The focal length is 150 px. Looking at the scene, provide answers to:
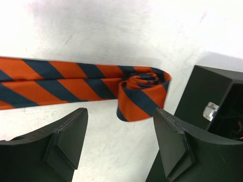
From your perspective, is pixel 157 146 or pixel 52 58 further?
pixel 157 146

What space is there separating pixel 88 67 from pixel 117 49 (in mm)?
48

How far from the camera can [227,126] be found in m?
0.364

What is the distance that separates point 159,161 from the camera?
14.82 inches

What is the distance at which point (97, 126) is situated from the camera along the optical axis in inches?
10.21

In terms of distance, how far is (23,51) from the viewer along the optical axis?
165 mm

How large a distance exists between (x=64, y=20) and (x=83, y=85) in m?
0.081

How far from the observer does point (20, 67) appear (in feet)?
0.546

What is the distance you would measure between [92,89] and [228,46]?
11.64 inches

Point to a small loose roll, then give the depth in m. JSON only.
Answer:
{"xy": [142, 96], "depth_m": 0.190}

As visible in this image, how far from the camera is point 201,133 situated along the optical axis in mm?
80

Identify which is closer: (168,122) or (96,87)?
(168,122)

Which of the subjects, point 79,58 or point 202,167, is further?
point 79,58

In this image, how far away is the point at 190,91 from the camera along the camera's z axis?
0.298 meters

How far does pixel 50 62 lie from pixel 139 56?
0.127 m

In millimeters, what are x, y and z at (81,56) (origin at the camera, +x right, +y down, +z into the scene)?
(-52, -44, 195)

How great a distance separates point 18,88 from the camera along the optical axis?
171mm

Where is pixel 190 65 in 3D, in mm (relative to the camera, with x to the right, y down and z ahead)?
(135, -49, 287)
